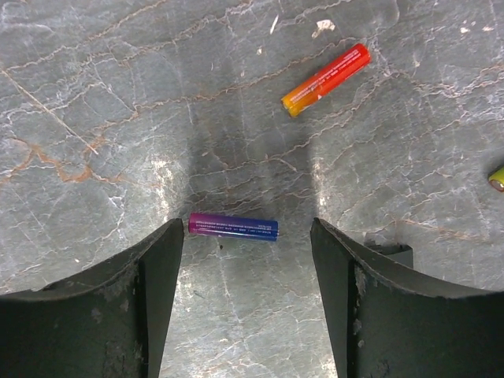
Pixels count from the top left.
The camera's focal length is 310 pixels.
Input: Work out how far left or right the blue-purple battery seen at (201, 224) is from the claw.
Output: Best guess: 2 centimeters to the left.
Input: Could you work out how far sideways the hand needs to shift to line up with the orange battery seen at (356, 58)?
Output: I'd say 5 centimeters to the right.
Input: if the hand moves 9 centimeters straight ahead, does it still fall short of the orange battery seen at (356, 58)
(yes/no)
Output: no
